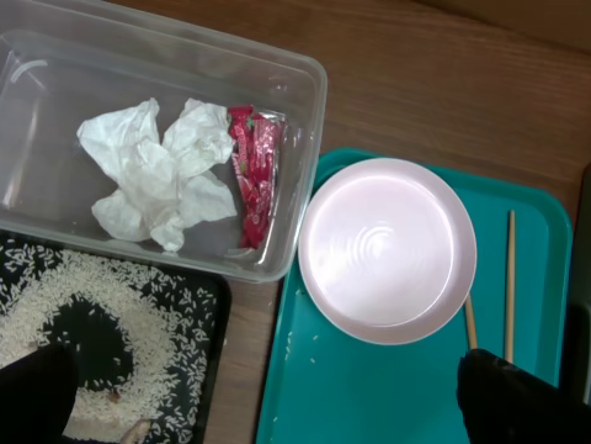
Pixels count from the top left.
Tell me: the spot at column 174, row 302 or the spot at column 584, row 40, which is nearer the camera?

The spot at column 174, row 302

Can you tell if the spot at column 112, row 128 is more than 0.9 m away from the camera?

No

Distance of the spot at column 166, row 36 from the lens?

Around 0.318 m

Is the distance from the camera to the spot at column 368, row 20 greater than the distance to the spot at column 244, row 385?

Yes

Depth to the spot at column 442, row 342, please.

Around 0.428 m

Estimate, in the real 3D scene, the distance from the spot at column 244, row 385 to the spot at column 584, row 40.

Around 0.541 m

